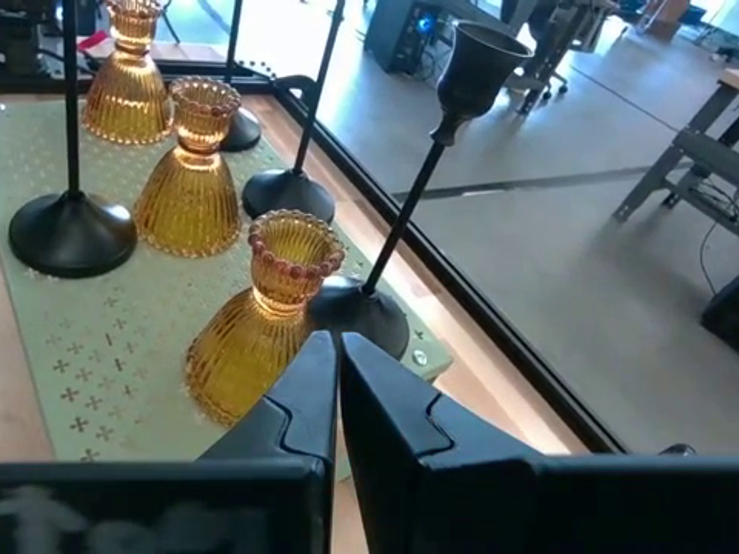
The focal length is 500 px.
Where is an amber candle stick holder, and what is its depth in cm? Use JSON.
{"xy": [245, 347], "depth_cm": 22.3}
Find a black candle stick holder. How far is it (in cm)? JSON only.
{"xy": [351, 307], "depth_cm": 27.3}
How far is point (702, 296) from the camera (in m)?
2.370
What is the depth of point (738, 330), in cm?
209.9
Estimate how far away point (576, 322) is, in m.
2.006
